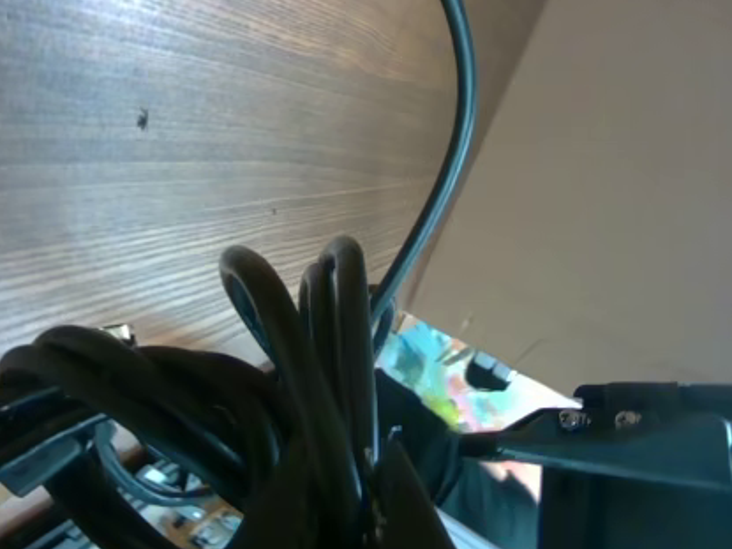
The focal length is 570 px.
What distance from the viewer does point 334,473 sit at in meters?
0.08

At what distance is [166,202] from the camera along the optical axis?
1.178ft

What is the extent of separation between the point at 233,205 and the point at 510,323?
70.4 cm

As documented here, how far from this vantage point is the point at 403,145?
66.1cm

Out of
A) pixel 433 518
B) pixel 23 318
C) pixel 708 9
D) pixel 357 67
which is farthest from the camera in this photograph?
pixel 708 9

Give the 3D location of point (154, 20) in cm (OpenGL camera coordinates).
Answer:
(-10.8, 12.9, -28.3)

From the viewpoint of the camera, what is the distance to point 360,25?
454mm

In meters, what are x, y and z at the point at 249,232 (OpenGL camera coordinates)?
(-0.095, 0.035, -0.464)

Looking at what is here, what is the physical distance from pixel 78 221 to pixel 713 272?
880 millimetres

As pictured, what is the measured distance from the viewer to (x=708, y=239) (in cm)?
86.0

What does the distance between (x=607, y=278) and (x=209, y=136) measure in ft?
2.48

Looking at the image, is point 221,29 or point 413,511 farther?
point 221,29

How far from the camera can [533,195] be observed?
0.95 metres

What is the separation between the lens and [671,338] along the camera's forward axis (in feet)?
3.01

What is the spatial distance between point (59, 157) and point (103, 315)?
0.12 meters

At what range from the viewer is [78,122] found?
0.27 m

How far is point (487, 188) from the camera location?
980mm

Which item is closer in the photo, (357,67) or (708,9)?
(357,67)

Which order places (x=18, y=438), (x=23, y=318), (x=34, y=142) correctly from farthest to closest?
1. (x=23, y=318)
2. (x=34, y=142)
3. (x=18, y=438)

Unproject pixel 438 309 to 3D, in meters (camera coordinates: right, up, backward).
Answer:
(0.133, -0.065, -1.072)

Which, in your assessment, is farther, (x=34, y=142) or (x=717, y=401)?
(x=34, y=142)

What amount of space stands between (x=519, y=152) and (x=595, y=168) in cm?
12.0

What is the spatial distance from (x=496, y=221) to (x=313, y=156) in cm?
56.1
